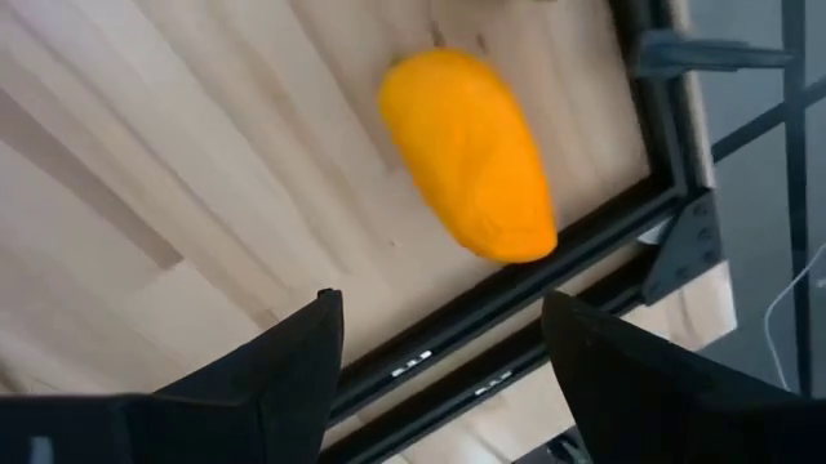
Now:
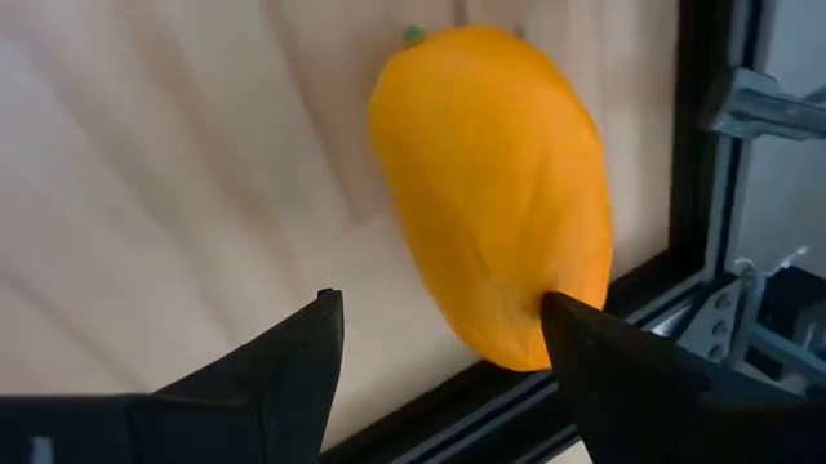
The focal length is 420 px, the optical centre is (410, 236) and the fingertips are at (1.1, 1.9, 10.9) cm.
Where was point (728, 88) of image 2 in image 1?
[639, 46]
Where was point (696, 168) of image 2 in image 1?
[649, 107]
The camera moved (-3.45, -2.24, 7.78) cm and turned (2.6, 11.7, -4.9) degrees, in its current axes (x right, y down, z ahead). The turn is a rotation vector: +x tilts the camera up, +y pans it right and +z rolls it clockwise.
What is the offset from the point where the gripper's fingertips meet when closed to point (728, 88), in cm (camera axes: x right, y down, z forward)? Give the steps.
In image 1: (639, 46)
Lens distortion: small
Without the rotation = (639, 46) rotated by (-2.6, -11.7, 4.9) degrees = (547, 98)
Parallax in x = 547 - 728 = -181 px
Pixels from centre = 547 - 410 = 137 px
Depth = (focal length * move right - pixels from centre * move ahead) / parallax = (420 * (-3.45) - 137 * 7.78) / (-181) = (-1449 - 1065.86) / (-181) = -2514.86 / (-181) = 13.9 cm
Right of the camera ~ 10.7 cm
Down from the camera ~ -5.0 cm
Offset = (right, down, depth) - fingertips = (10.7, -5.0, 13.9) - (1.1, 1.9, 10.9) = (9.6, -6.9, 3.0) cm
Would closing now pinch that exact spot? no
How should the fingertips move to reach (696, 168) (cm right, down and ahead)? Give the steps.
In image 1: (649, 107)
Lens distortion: small
Without the rotation = (649, 107) rotated by (-2.6, -11.7, 4.9) degrees = (552, 153)
Parallax in x = 552 - 696 = -144 px
Pixels from centre = 552 - 410 = 142 px
Depth = (focal length * move right - pixels from centre * move ahead) / parallax = (420 * (-3.45) - 142 * 7.78) / (-144) = (-1449 - 1104.76) / (-144) = -2553.76 / (-144) = 17.7 cm
Right of the camera ~ 12.2 cm
Down from the camera ~ -2.9 cm
Offset = (right, down, depth) - fingertips = (12.2, -2.9, 17.7) - (1.1, 1.9, 10.9) = (11.1, -4.8, 6.8) cm
Would closing now pinch that exact spot? no
